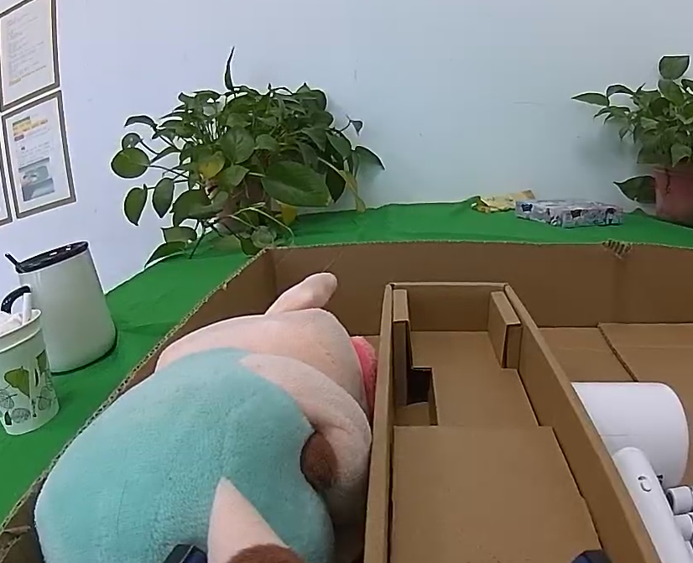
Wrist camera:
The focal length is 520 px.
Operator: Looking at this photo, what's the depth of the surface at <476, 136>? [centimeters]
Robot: That's 113.1 cm.
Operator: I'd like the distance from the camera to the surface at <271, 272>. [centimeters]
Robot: Roughly 40.8 cm from the viewpoint.
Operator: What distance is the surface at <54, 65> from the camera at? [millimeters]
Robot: 1191 mm.
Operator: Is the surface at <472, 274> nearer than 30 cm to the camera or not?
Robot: no
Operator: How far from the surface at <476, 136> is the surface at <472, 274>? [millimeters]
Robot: It comes to 827 mm.
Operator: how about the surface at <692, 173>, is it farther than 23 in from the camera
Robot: yes
